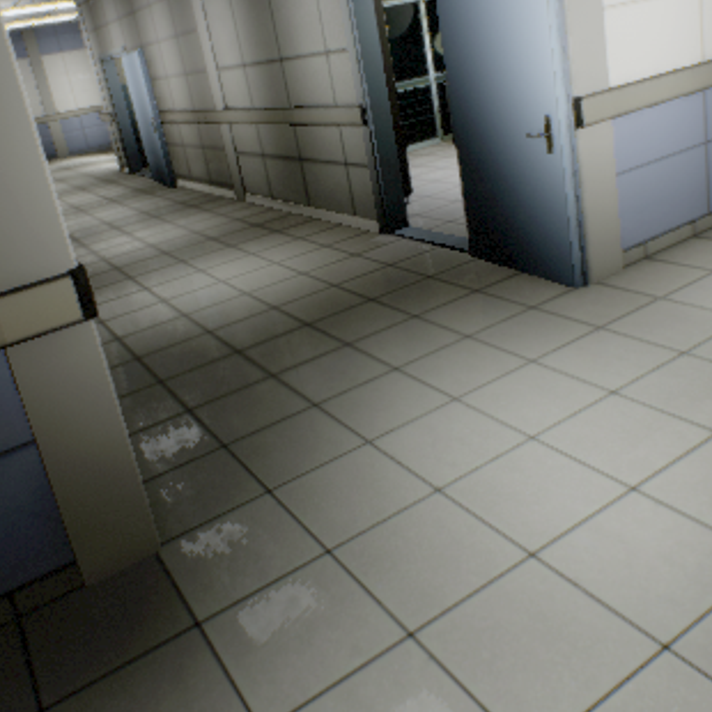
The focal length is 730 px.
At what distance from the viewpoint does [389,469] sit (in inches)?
124

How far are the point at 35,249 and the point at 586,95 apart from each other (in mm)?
3185

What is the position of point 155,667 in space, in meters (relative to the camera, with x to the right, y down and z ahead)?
(-0.62, 0.94, 2.40)

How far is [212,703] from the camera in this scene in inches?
88.3

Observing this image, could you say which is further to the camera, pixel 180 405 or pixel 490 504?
pixel 180 405

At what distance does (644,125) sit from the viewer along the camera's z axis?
4498mm

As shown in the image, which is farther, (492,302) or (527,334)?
(492,302)

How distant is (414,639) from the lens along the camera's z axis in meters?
2.32

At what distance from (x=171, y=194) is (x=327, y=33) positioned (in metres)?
5.02

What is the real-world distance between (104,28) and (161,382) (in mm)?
9664

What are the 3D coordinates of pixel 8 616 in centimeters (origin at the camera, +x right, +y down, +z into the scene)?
(-122, 89, 269)

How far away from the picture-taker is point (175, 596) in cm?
268

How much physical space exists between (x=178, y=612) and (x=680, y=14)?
4389 mm

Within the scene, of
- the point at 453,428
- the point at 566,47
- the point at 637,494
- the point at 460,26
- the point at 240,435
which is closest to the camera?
the point at 637,494

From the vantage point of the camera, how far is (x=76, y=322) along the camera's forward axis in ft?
8.12

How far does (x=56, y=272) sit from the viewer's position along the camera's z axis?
2.41 metres

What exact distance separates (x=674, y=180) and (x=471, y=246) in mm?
1407

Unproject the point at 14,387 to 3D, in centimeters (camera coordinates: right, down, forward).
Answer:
(-115, 9, 249)

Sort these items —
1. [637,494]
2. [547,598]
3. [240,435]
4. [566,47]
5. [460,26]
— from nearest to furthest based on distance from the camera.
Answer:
1. [547,598]
2. [637,494]
3. [240,435]
4. [566,47]
5. [460,26]

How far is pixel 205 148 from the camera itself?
9501 mm

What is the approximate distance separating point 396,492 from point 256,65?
5.81 meters

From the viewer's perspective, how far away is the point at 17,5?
40.7ft

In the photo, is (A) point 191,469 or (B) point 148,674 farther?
(A) point 191,469
